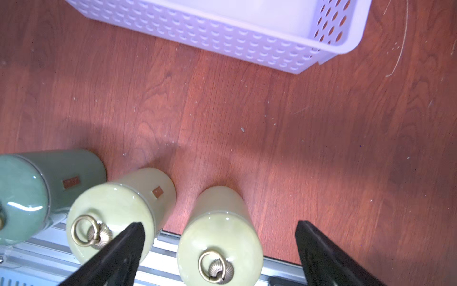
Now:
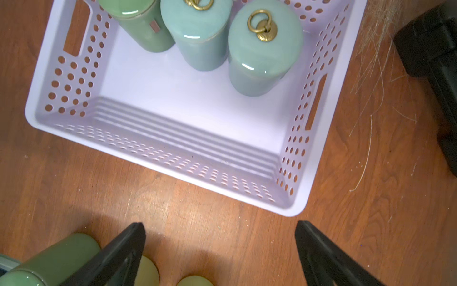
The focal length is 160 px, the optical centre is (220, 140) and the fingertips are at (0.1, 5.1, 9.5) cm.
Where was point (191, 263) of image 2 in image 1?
[212, 173]
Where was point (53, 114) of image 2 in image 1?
out of view
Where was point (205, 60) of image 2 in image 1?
out of view
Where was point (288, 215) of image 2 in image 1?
[341, 51]
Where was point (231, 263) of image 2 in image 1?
[259, 168]
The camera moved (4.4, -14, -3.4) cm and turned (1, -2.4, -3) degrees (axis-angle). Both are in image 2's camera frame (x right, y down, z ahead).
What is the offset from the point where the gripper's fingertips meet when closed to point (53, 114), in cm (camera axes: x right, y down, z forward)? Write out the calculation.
In image 1: out of view, so can't triangulate
Depth by eye ≈ 20.6 cm
Right of the camera ≈ -21.6 cm
Down from the camera ≈ -3.1 cm
From the fingertips = (right, down, depth) - fingertips = (-21.6, -3.1, 20.6) - (0.1, 5.1, 9.5) = (-21.7, -8.2, 11.1) cm
Would closing now pinch that exact spot? no
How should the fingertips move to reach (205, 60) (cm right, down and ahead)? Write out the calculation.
In image 1: out of view, so can't triangulate
Depth by eye ≈ 22.0 cm
Right of the camera ≈ -2.1 cm
Down from the camera ≈ -10.3 cm
From the fingertips = (right, down, depth) - fingertips = (-2.1, -10.3, 22.0) - (0.1, 5.1, 9.5) = (-2.2, -15.4, 12.5) cm
Would closing now pinch that exact spot? no
